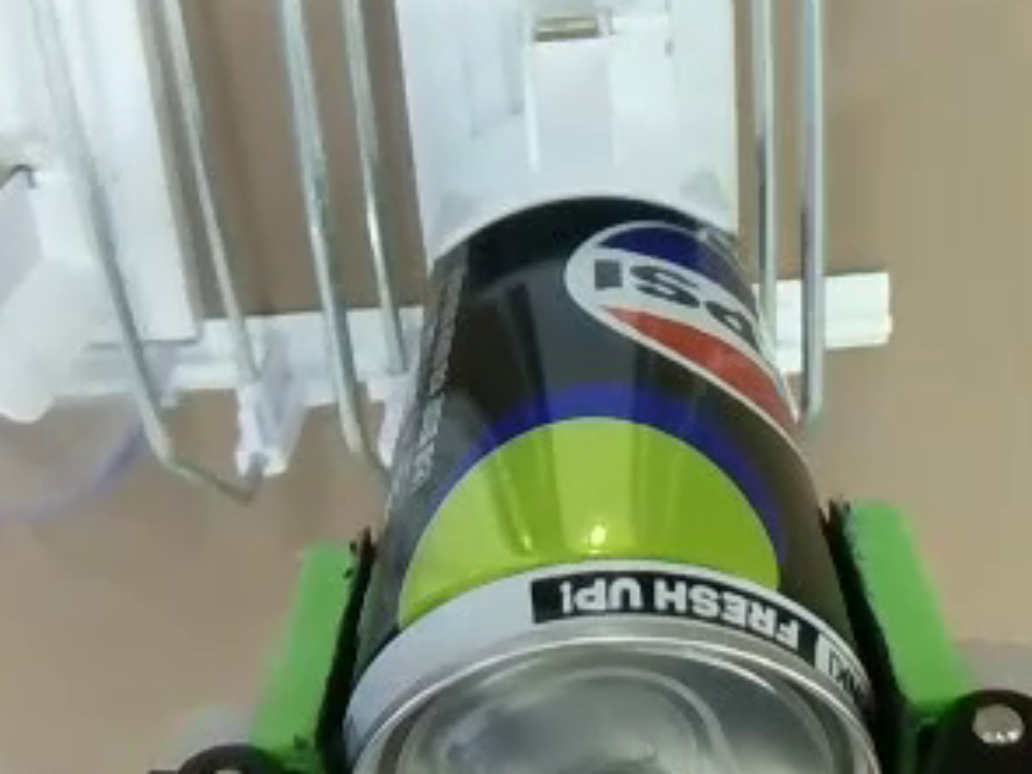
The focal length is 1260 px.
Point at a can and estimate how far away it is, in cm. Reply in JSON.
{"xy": [610, 695], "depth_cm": 10.8}
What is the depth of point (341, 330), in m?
0.27
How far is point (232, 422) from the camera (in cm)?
28.1
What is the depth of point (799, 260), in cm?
27.0
